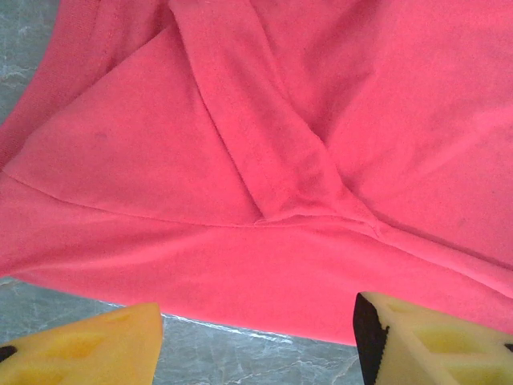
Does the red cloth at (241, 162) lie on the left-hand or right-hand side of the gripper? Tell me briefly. Looks like left.
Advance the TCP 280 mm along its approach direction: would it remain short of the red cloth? nope
